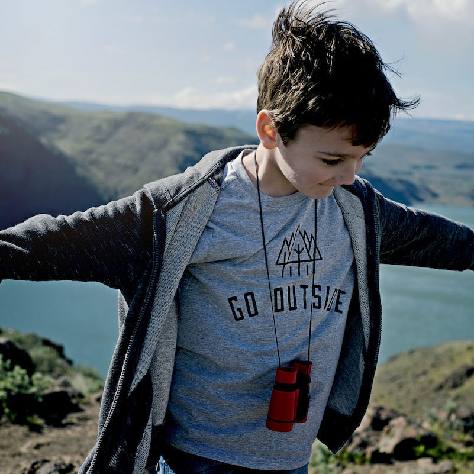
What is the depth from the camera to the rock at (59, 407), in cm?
415.2
